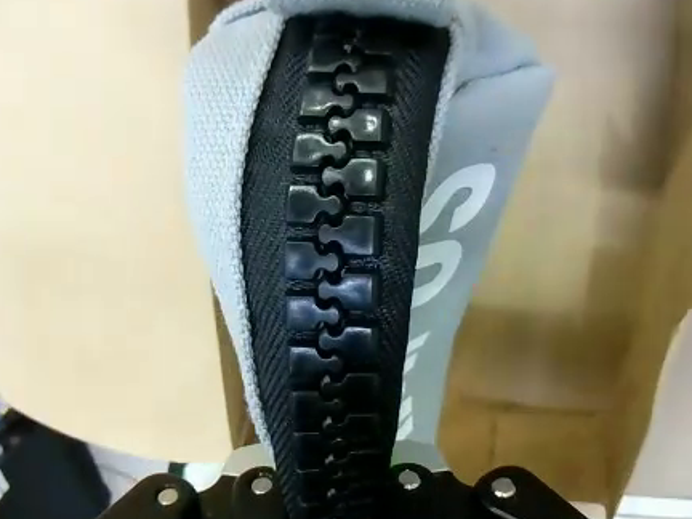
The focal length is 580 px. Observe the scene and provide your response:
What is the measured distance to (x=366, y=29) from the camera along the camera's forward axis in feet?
0.261

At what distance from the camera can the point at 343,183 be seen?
77 mm

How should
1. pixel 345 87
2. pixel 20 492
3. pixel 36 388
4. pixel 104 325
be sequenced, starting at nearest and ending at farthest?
pixel 345 87 → pixel 104 325 → pixel 36 388 → pixel 20 492

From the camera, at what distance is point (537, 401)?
1.005ft

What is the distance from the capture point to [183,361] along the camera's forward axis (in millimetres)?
249

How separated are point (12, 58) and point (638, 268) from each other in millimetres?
308

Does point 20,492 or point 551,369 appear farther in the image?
point 20,492

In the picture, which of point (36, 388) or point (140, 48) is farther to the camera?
point (36, 388)

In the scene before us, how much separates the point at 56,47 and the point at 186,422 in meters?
0.179

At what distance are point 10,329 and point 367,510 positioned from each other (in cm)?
26.5

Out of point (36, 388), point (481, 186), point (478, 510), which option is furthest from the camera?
point (36, 388)

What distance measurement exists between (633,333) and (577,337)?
0.030 meters

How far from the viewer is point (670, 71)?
0.734 feet

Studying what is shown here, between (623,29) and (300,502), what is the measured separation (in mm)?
234

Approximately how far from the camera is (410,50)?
0.263ft

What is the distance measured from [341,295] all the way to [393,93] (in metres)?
0.029

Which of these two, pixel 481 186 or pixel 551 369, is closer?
pixel 481 186

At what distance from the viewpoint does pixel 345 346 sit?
8.2 centimetres

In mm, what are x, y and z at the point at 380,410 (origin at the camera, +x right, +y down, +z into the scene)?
(5, 23, 87)

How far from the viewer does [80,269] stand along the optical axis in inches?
9.69

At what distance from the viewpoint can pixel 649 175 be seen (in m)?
0.246

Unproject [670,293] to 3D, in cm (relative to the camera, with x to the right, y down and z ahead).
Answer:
(12.7, 1.3, 20.4)

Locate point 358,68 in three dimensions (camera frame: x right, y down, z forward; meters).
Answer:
(0.002, -0.027, 0.078)
